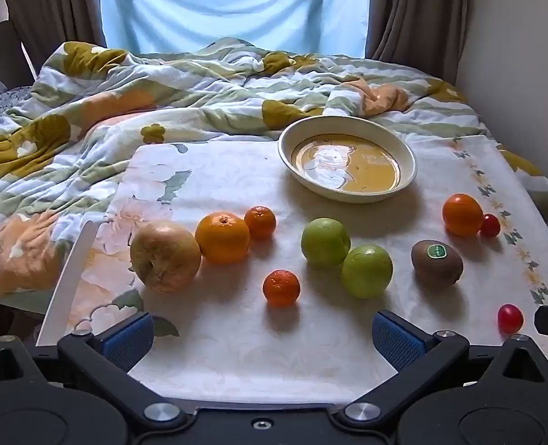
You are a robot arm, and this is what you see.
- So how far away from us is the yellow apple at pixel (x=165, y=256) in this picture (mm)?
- ~291 millimetres
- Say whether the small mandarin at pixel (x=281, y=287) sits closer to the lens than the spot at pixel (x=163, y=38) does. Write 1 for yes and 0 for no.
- 1
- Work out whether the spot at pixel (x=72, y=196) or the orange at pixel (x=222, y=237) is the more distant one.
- the spot at pixel (x=72, y=196)
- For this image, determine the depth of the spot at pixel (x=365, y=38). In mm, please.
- ~1493 millimetres
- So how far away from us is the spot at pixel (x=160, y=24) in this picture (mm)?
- ~1384 millimetres
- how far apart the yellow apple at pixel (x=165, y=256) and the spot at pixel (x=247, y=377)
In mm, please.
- ~129 millimetres
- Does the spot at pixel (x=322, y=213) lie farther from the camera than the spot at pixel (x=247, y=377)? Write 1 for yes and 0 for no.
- 1
